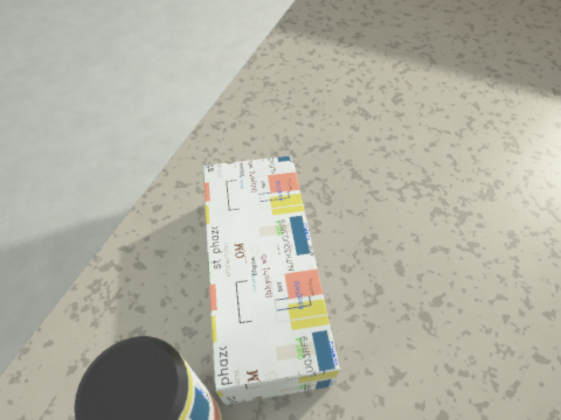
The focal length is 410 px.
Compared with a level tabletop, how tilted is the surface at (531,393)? ~0 degrees.
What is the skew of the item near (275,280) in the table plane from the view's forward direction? ~8 degrees.
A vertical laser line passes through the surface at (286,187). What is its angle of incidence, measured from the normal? ~0 degrees.
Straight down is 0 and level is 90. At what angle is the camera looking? ~35 degrees.
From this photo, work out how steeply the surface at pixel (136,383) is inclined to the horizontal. ~0 degrees.
